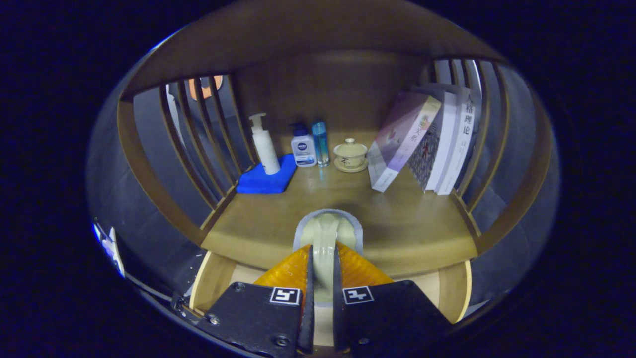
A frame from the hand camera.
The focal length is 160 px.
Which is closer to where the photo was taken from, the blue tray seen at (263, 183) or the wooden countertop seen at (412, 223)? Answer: wooden countertop
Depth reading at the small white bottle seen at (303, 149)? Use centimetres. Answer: 40.6
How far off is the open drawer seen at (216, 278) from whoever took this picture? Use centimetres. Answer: 21.8
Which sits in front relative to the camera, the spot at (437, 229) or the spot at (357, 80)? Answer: spot at (437, 229)
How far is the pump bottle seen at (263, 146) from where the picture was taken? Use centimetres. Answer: 36.8
